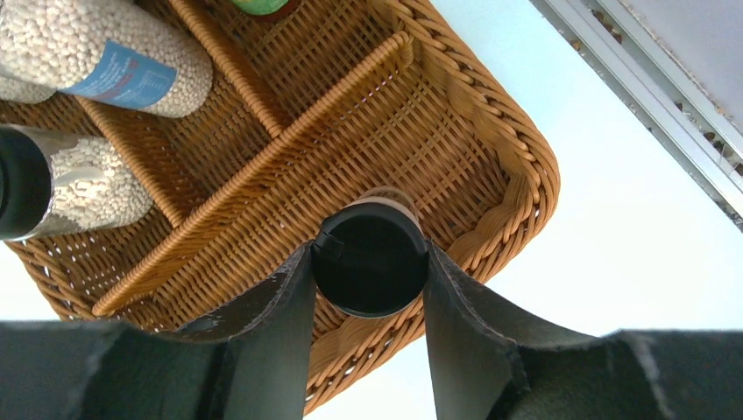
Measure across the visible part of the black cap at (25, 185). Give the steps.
Physical size ~ 5.2 cm
Opposite edges: (25, 136), (25, 234)
Apparent size = 234 - 136 = 98 px
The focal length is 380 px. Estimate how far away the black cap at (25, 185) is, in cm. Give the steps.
Distance from the camera = focal length * physical size / apparent size = 380 * 5.2 / 98 = 20.2 cm
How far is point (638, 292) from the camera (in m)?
0.241
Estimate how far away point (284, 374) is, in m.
0.085
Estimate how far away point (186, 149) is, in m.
0.278
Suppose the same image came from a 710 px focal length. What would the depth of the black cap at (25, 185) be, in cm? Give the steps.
Distance from the camera = focal length * physical size / apparent size = 710 * 5.2 / 98 = 37.7 cm
